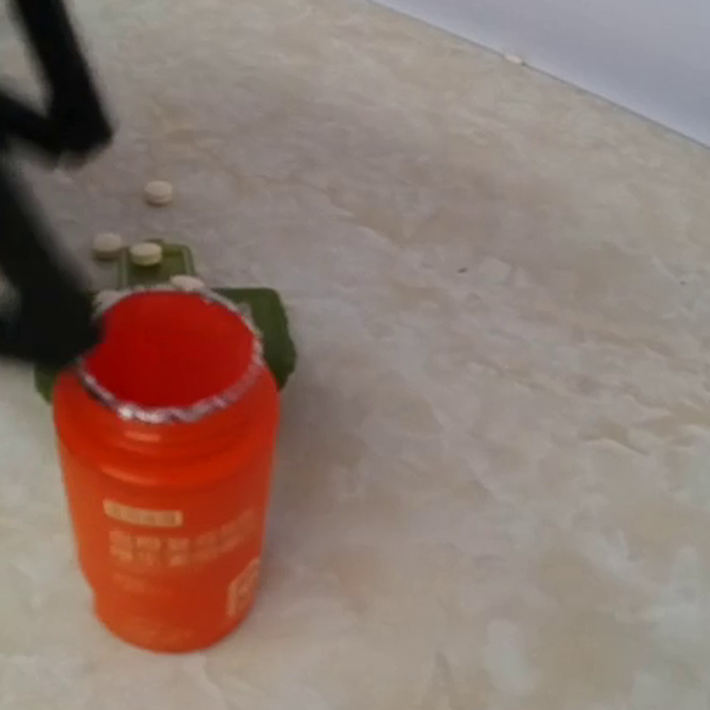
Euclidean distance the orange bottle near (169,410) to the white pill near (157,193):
226 mm.
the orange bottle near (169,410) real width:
48 mm.
